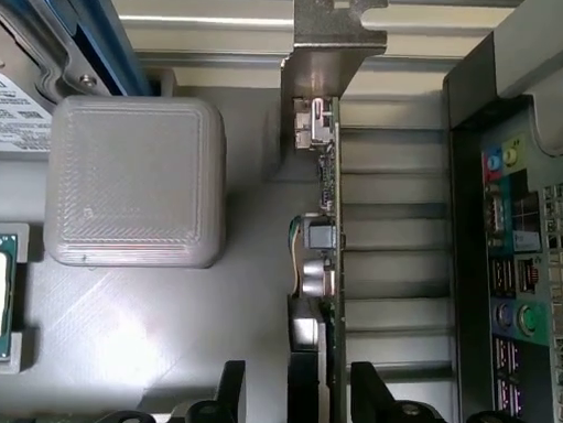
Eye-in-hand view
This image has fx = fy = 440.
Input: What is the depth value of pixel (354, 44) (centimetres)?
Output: 8.9
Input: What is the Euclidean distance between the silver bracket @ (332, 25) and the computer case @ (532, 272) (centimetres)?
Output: 14.0
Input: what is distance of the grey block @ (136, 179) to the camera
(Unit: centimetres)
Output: 6.8
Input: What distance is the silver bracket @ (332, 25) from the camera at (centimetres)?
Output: 8.8
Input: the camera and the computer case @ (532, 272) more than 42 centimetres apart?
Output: no
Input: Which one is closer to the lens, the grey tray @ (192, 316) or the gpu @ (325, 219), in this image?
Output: gpu
